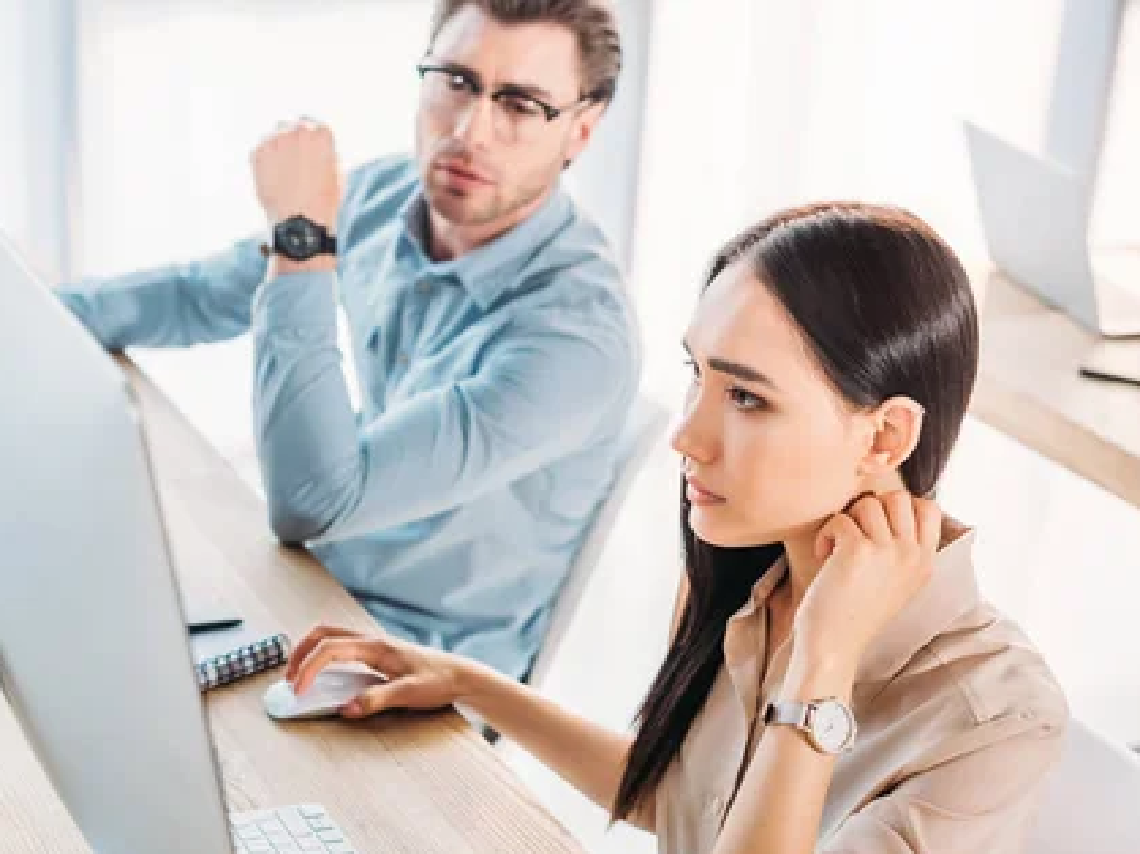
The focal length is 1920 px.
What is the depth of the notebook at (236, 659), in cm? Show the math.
Endpoints: (195, 677), (289, 642)
Physical size ≈ 9.0 cm
Size in the image = √((289 - 195)² + (677 - 642)²) = 100 px
Depth = focal length × physical size / size in the image = 1920 × 9.0 / 100 = 172.8 cm
